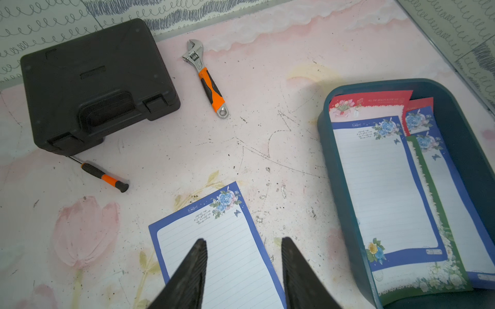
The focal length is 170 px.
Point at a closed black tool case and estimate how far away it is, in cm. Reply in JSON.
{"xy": [91, 86], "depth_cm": 30.2}
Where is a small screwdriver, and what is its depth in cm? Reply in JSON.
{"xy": [103, 175], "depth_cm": 31.3}
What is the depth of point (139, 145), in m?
0.341
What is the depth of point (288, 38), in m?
0.428
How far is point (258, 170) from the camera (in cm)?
33.6
